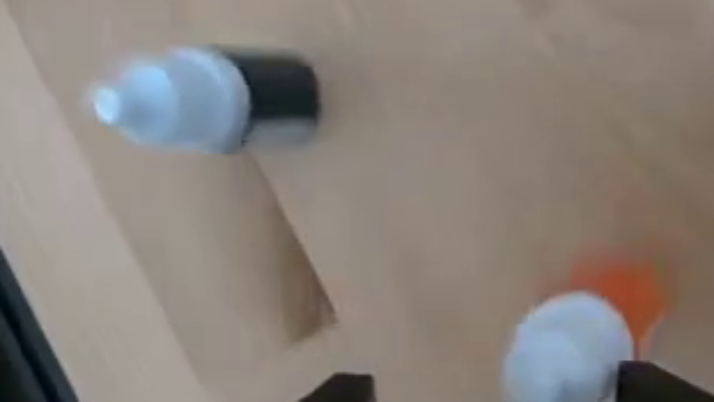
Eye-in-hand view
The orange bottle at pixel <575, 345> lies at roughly 0.101 metres from the camera.
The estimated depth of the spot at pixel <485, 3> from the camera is 0.139 metres.
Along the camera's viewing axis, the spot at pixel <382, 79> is 0.152 metres out.
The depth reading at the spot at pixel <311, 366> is 0.171 metres.
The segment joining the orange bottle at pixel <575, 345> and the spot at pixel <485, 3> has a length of 0.069 metres.
